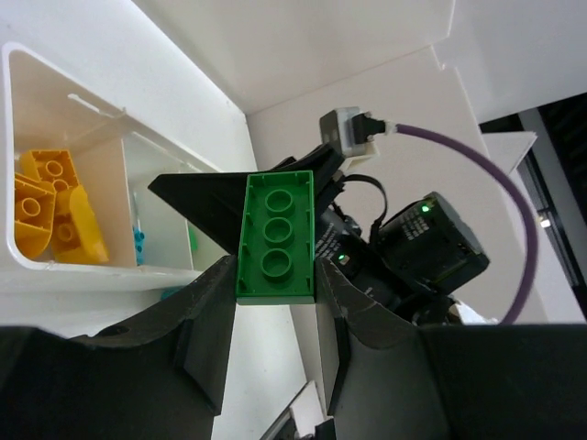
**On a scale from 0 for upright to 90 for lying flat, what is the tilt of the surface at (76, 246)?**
3°

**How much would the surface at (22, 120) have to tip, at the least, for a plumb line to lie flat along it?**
6°

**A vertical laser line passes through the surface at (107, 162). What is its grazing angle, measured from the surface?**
2°

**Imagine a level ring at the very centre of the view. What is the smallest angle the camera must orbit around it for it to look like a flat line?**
14°

